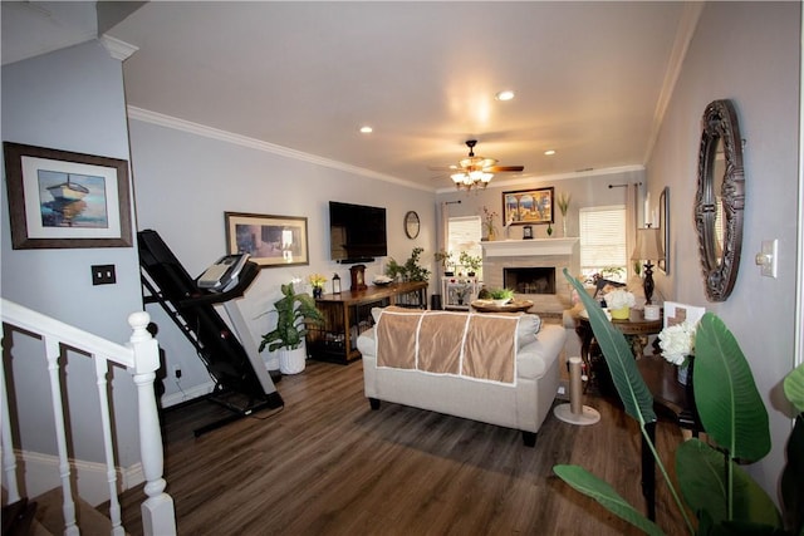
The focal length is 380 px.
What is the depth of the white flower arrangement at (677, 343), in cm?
164.3
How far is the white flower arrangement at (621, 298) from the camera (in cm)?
301.8
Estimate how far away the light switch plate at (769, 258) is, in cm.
126.5
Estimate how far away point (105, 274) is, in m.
2.221
